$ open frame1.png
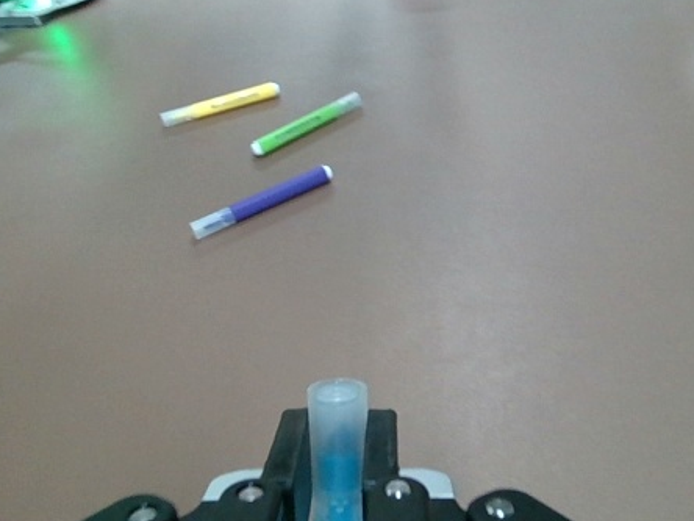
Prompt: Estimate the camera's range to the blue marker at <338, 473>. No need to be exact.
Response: About 6 in

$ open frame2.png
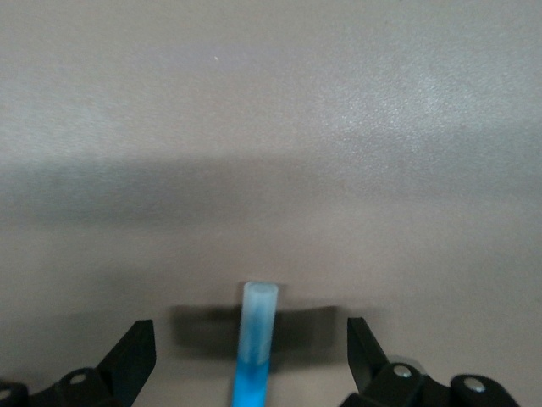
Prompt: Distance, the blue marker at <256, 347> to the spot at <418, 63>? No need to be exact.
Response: About 6 in

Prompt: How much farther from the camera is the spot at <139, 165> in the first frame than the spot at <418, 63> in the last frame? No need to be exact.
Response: 19 in

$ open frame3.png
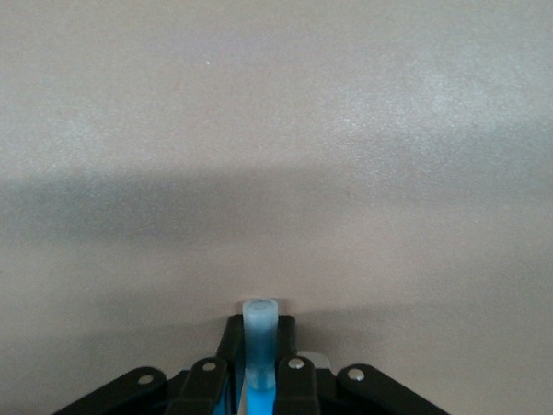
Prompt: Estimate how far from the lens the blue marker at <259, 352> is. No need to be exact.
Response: About 6 in

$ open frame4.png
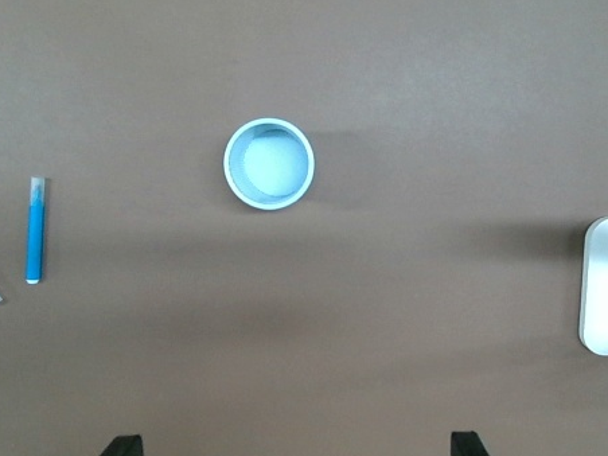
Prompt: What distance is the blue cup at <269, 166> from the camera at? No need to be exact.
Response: About 24 in

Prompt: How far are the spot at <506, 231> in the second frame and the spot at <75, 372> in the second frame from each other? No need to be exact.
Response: About 7 in

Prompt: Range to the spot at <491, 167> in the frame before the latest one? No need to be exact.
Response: About 6 in

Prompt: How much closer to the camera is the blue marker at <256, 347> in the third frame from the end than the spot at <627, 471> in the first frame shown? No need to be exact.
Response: 7 in

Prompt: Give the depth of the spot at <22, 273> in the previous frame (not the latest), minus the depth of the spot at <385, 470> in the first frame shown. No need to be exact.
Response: 1 in

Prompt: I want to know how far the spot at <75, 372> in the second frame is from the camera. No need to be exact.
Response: About 4 in

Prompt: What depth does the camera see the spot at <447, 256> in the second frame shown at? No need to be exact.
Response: About 6 in

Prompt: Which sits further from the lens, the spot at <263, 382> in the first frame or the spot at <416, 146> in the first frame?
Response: The spot at <416, 146> in the first frame

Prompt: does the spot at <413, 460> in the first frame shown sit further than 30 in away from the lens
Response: Nope

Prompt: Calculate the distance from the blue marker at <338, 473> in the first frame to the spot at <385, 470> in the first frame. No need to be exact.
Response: About 1 in

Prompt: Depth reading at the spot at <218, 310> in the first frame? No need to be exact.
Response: About 18 in

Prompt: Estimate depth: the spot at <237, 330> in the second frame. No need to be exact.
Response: About 6 in

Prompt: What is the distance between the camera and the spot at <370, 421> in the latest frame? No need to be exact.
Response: About 26 in

